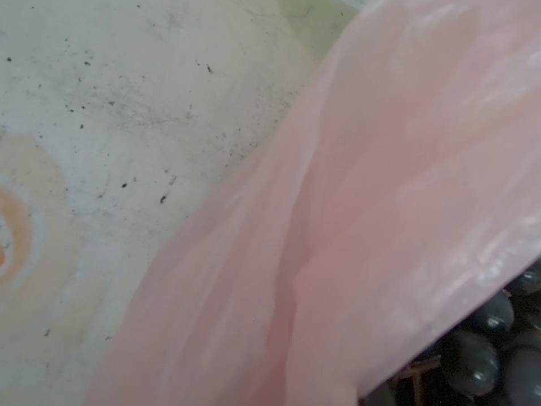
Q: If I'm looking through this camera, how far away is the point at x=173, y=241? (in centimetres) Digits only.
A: 16.1
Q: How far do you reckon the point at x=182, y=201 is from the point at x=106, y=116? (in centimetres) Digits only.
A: 4.2
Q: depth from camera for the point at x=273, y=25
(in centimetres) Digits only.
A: 18.2
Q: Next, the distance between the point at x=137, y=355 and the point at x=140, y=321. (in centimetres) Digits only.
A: 1.0
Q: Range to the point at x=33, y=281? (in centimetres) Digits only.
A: 15.3
